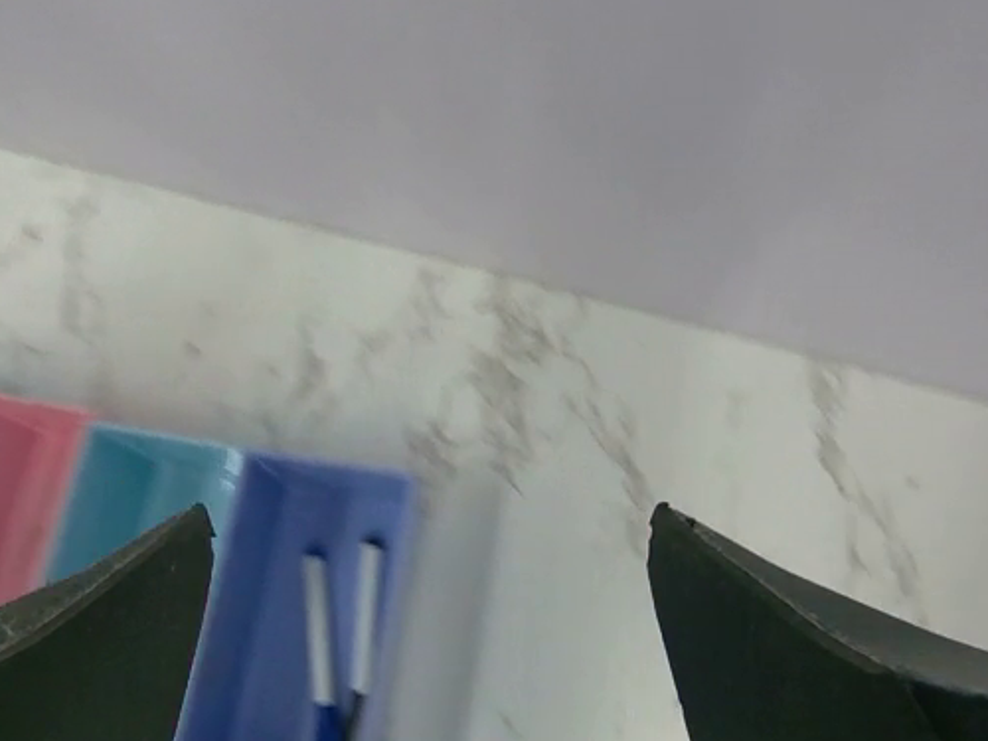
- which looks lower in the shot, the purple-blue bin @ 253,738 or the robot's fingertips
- The purple-blue bin @ 253,738.
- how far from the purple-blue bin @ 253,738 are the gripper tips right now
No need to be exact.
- Roughly 26 centimetres.
